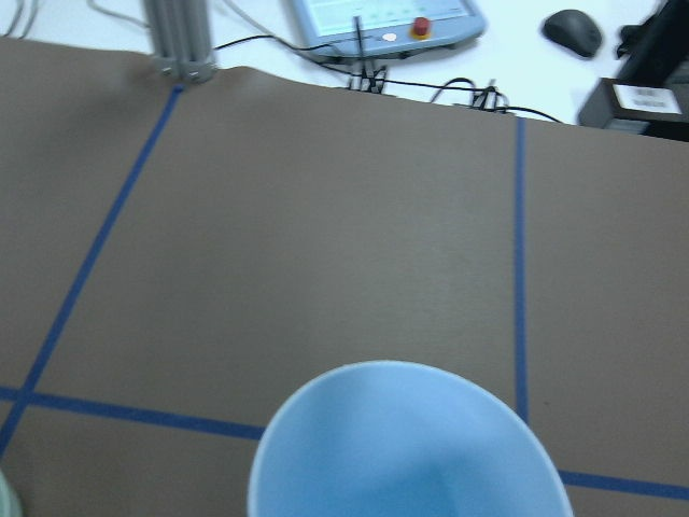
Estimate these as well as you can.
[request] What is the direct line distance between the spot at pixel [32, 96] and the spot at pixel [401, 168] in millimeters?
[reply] 421 mm.
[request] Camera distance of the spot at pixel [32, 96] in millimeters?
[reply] 557 mm.
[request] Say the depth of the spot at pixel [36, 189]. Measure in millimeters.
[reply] 491 mm.
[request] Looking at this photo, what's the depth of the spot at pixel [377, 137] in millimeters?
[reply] 555 mm.
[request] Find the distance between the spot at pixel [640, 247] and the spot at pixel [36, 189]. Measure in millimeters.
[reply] 605 mm.
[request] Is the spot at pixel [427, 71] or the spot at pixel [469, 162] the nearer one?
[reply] The spot at pixel [469, 162].
